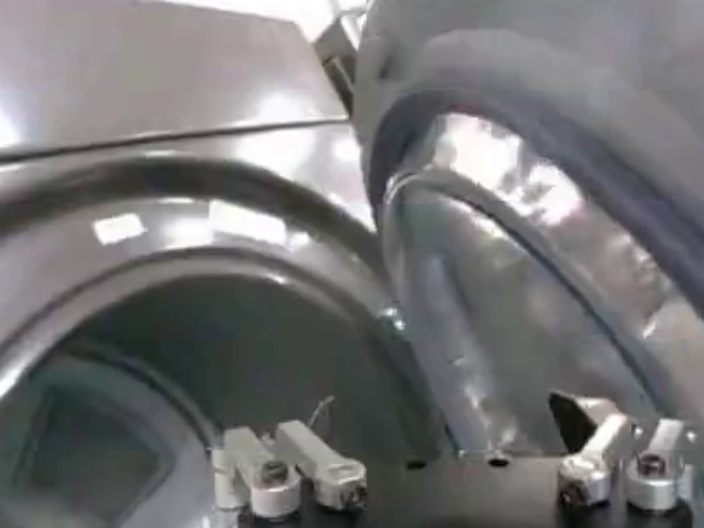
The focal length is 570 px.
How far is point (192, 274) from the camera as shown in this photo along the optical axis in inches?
16.89

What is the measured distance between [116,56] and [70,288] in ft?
0.695

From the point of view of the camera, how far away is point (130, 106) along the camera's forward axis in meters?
0.466

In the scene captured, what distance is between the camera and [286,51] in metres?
0.642

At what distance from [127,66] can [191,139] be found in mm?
72

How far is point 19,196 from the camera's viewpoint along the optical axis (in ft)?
1.213

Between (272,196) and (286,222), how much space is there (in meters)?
0.025

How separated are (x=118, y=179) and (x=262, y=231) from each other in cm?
11.2

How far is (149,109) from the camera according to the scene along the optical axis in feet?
1.566

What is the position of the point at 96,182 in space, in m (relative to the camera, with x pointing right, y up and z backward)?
(-0.170, 0.055, -0.406)

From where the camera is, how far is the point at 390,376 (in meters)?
0.517

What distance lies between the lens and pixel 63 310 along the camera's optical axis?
0.357 metres

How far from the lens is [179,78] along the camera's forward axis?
517 mm

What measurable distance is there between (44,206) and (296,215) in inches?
7.49

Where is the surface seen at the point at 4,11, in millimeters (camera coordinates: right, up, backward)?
(-235, 173, -421)

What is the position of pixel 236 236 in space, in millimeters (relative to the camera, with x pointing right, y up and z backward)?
(-89, 22, -461)

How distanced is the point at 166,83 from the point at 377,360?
29.9 centimetres

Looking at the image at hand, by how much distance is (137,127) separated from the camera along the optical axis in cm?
46.2
